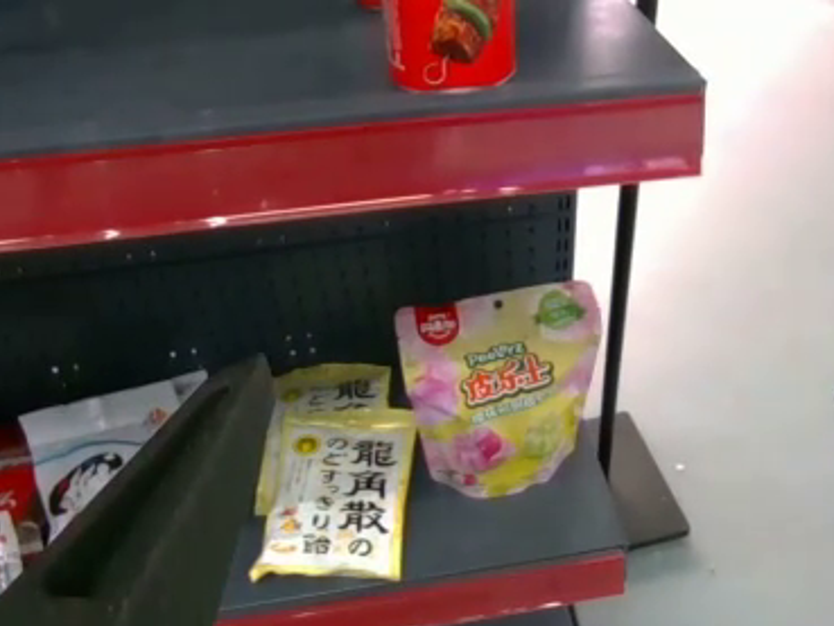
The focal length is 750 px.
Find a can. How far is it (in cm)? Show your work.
Location: (448, 35)
Opposite edges: (389, 45), (514, 45)
Size in the image = 514 - 389 = 125 px
Physical size ~ 5.9 cm
Depth = focal length * physical size / size in the image = 750 * 5.9 / 125 = 35.4 cm
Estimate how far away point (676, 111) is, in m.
0.36
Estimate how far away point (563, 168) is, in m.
0.36
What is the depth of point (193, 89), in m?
0.37
